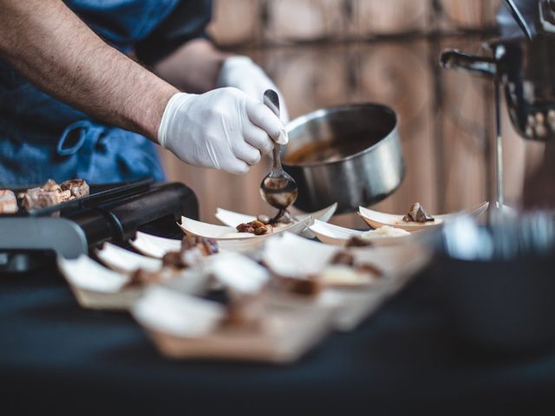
Input: How far is the metal spoon from me, looking through this camera? Measure in cm. Just the number.
Output: 106.6
Input: Can you tell how far the stainless steel saucepan near (350,159) is from the camera? Measure in cm. Just the number.
Output: 107.4
Input: Estimate the distance between the camera and the white latex glove near (219,129). Measure in cm. Just the number.
Output: 110.4
Input: camera to the point at (192,83) distance pls
Measure in cm. Just the number.
Output: 160.5
